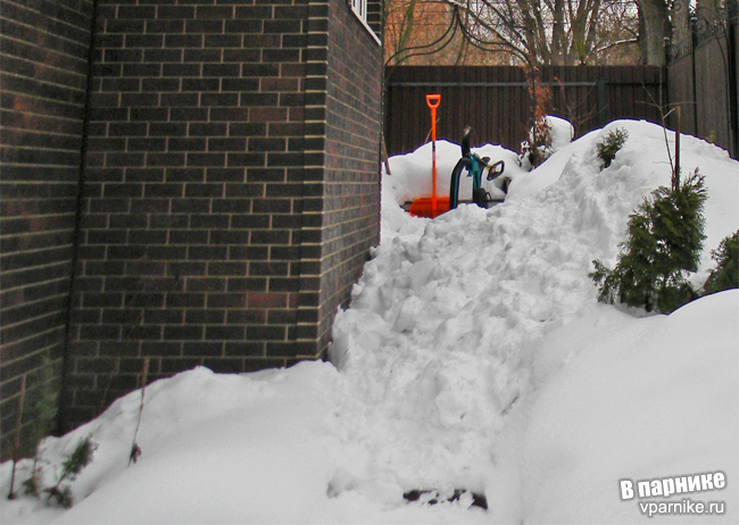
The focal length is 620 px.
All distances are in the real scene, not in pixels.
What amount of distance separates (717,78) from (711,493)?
8178 millimetres

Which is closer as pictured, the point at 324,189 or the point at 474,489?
the point at 474,489

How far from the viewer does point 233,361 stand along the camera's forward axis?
4195 millimetres

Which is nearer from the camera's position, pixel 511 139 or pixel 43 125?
pixel 43 125

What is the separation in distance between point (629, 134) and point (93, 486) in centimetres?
583

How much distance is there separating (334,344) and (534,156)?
6420mm

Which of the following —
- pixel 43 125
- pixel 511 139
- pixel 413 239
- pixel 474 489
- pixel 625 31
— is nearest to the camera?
pixel 474 489

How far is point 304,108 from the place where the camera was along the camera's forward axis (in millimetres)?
4180

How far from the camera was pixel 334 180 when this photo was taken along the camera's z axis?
180 inches

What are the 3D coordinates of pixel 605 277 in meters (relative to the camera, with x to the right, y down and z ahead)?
(1.50, 0.10, 3.92)

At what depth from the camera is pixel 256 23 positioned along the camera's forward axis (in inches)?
167

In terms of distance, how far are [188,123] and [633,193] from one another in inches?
141

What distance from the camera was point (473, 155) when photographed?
876cm

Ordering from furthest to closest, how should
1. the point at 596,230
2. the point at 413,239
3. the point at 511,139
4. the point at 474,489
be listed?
the point at 511,139, the point at 413,239, the point at 596,230, the point at 474,489

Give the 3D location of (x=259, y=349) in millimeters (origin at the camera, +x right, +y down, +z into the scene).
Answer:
(-745, 591, 4188)

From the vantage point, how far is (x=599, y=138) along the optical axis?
6309 millimetres

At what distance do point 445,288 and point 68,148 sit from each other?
2871 millimetres

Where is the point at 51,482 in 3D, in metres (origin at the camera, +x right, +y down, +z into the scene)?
(-1.70, 1.18, 3.29)

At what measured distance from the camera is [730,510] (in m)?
2.09

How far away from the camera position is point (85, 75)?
4191 millimetres

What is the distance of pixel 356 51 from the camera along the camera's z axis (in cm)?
522

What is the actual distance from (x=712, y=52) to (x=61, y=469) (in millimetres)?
9530
